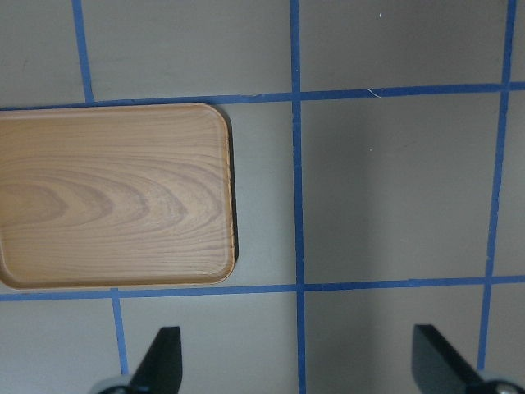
To grab the tray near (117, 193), do I steer left or right?
Answer:
Left
i need the depth for the tray
Use centimetres.
Answer:
47.0 centimetres
Which way, up or down in its own camera frame, should the end effector shift to point directly at the tray?
Answer:
Up
